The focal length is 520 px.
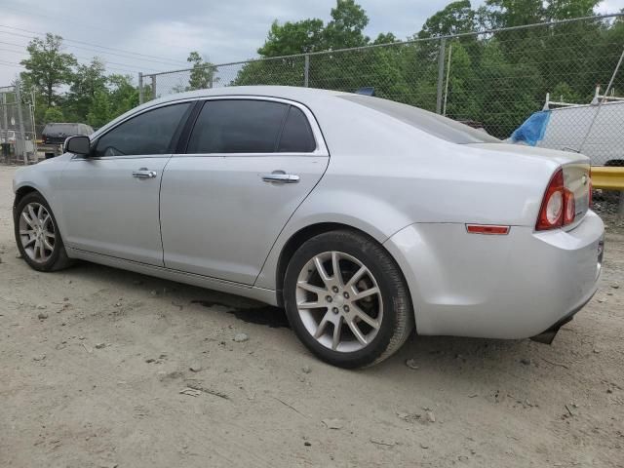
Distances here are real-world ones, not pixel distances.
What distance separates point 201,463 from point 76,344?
146cm

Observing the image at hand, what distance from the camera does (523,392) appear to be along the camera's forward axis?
107 inches

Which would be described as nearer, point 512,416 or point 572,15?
point 512,416

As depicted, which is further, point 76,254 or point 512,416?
point 76,254

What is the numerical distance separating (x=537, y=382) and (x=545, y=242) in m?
0.92

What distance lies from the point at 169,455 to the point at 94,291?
7.74 feet

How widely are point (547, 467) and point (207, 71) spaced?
10245 millimetres

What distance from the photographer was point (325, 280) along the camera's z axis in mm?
2842

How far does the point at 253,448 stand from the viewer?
2.22m

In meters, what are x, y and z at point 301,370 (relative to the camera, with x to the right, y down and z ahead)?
(-0.06, 0.75, 2.89)

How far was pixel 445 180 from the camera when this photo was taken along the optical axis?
8.22 ft

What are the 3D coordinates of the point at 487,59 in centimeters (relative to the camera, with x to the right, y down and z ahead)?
(269, -266, 802)

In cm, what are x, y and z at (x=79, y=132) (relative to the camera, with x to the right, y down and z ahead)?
(-1054, -462, 2375)

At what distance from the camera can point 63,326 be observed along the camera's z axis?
3.45 m

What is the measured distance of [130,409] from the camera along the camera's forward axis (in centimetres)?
246

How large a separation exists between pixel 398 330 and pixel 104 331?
1.92m

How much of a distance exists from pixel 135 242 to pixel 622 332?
135 inches

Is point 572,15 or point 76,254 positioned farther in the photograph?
point 572,15

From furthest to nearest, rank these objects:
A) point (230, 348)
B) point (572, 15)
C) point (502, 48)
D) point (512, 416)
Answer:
point (572, 15), point (502, 48), point (230, 348), point (512, 416)

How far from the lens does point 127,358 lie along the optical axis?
2.99m

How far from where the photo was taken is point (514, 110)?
7.91 meters

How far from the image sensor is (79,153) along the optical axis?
4.10m

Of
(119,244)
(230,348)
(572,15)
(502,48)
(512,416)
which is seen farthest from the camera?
(572,15)
